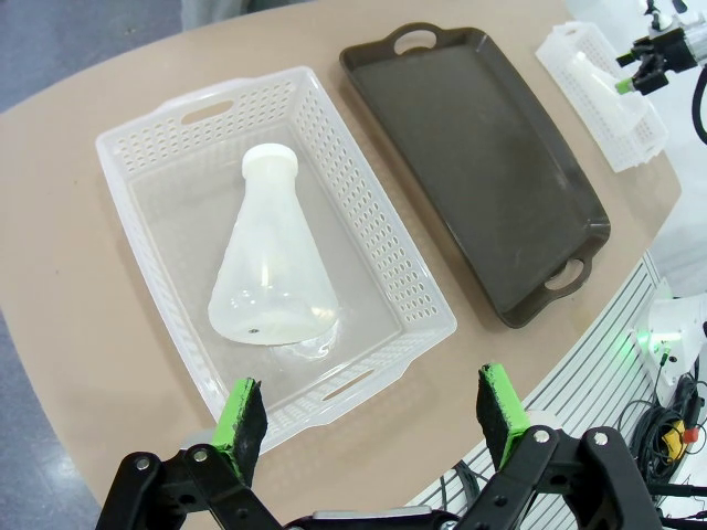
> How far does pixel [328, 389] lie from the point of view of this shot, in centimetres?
34 cm
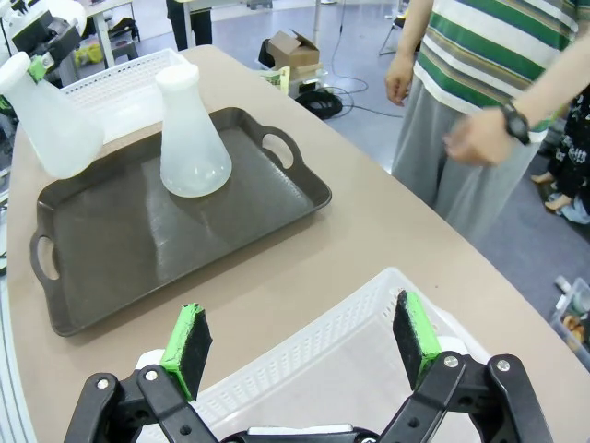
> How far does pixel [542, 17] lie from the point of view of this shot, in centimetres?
38 cm
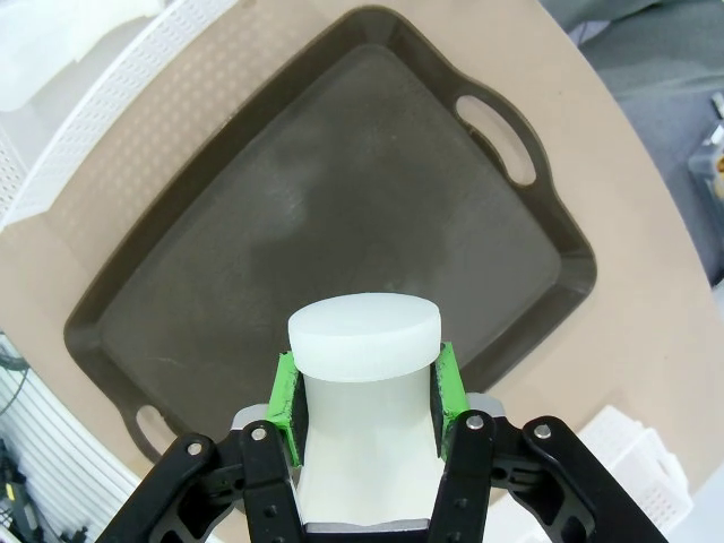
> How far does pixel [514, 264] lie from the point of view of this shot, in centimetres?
32 cm
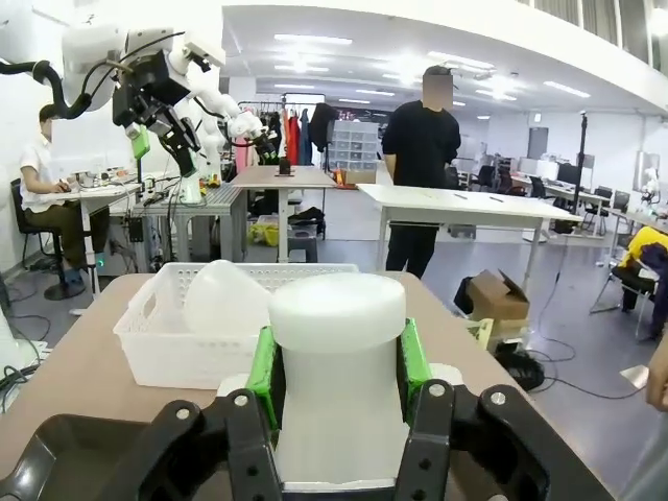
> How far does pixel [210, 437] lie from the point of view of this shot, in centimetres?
10 cm
